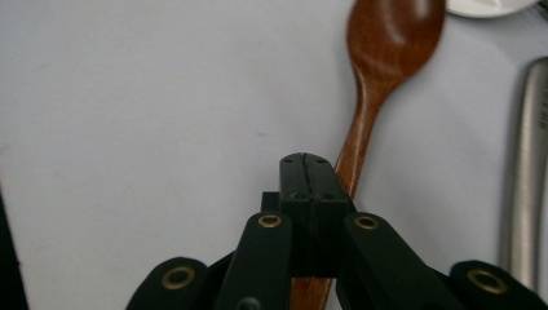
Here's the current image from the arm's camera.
Taking the spot at (154, 216) as the closer one, how much farther is the spot at (128, 52)?
Answer:
roughly 25 mm
Is the wooden spoon seen at (380, 78) nearer than 52 mm to the camera or not? Return a boolean.
Answer:
false
Could you estimate how far the spot at (505, 253) is from the camera?
Answer:
roughly 104 mm
Tell me how far into the scene the spot at (235, 151) sits, measured from the camera.
Answer:
roughly 120 mm
For this image, determine the depth of the spot at (84, 96).
Answer:
roughly 132 mm
How far back from the lens is the spot at (131, 172)?
Answer:
roughly 119 mm
Please tell me the depth of the spot at (467, 111) as seen from the camera.
Answer:
roughly 122 mm
